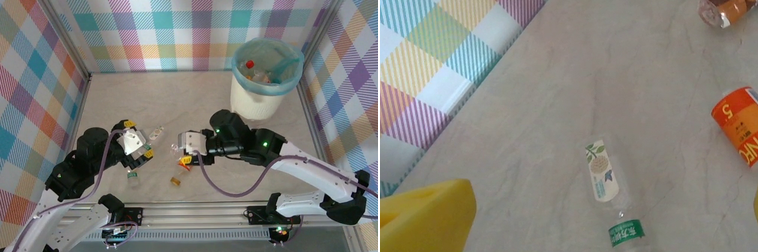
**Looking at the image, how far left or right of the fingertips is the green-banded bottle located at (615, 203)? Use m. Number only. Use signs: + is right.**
0.003

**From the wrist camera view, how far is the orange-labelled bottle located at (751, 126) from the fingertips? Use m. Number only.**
0.264

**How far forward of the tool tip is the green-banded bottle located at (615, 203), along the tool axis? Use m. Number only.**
0.174

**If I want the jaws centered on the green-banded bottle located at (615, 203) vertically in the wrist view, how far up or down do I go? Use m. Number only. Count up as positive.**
-0.199

